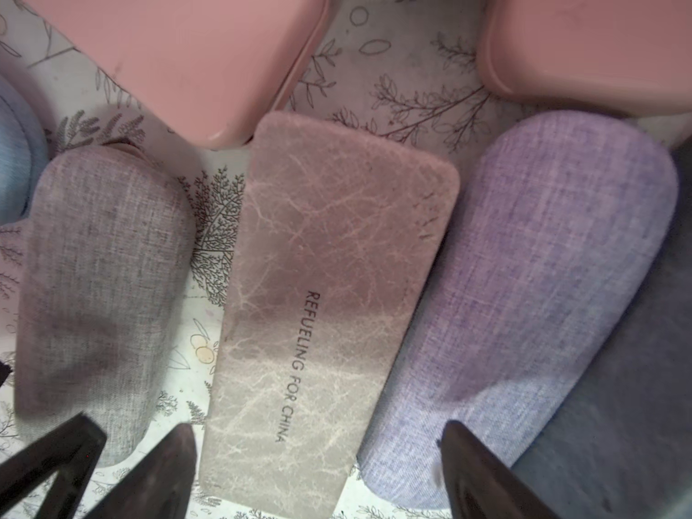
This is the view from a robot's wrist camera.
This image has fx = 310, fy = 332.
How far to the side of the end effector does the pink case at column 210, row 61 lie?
Left 0.044 m
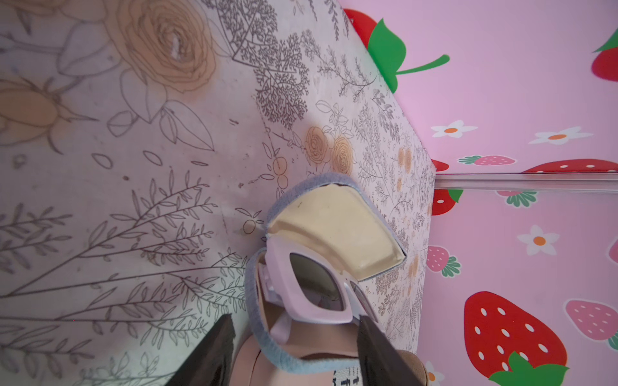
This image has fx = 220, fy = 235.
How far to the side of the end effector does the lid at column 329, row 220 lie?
Right 0.017 m
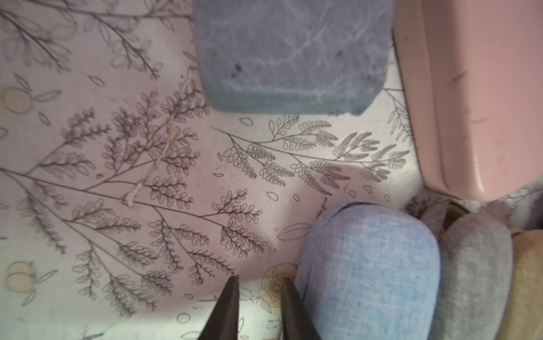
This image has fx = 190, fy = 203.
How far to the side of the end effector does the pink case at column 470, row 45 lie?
Right 0.082 m
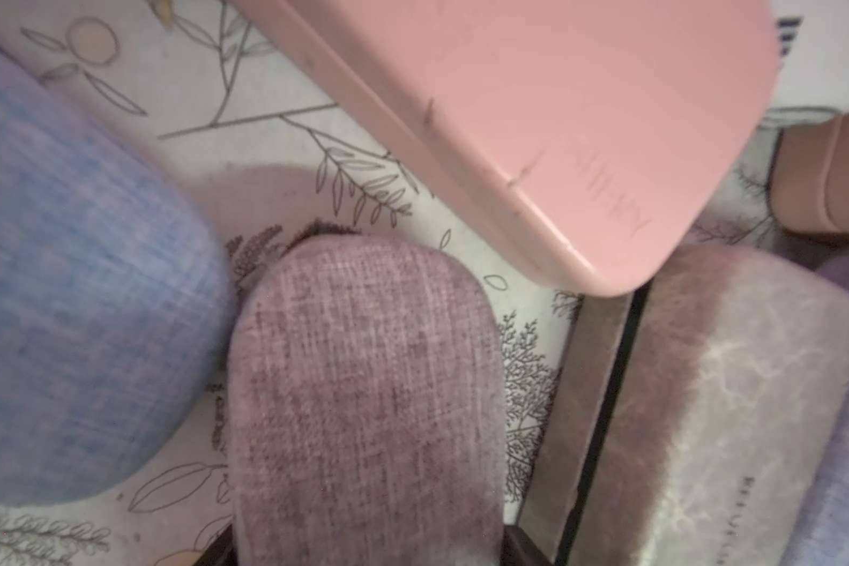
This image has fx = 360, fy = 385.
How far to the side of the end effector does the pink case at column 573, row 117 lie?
Right 0.036 m
